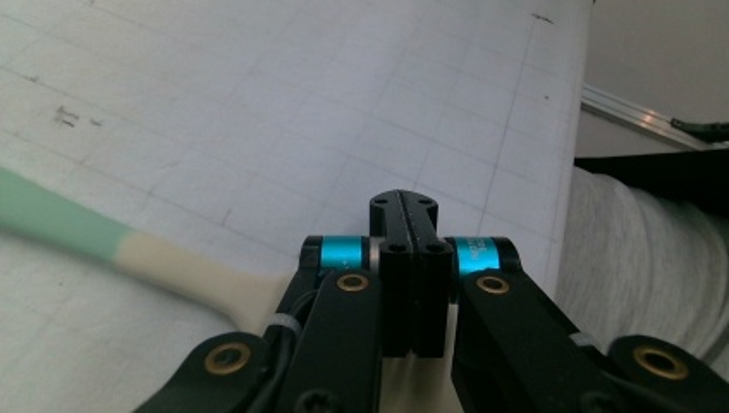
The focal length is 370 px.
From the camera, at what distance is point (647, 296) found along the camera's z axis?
20.6 centimetres

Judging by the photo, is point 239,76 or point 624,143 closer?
point 239,76

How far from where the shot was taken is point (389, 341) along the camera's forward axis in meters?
0.078

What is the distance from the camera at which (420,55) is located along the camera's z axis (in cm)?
15.5

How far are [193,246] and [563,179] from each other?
0.411 feet

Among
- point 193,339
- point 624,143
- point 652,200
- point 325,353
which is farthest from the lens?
point 624,143

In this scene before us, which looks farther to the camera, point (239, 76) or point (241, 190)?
point (239, 76)

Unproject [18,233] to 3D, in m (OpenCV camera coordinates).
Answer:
(-0.094, 0.007, 0.101)

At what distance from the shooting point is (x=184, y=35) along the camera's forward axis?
143 millimetres

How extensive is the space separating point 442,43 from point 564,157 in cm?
6.9

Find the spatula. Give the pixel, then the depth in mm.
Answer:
(162, 262), 102 mm

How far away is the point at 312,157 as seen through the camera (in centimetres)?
12.4

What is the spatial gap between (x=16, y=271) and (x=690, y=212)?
0.332 meters

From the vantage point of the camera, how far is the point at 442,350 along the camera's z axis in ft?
0.258

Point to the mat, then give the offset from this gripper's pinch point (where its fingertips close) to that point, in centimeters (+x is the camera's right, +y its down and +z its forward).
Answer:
[344,104], offset (-1.7, -4.5, 2.4)

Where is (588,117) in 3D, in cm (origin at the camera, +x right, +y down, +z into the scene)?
(63.2, -25.0, 104.6)

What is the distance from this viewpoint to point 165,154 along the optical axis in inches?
4.64

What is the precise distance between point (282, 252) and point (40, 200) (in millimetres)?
70

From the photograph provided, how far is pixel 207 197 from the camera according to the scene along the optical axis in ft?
0.370
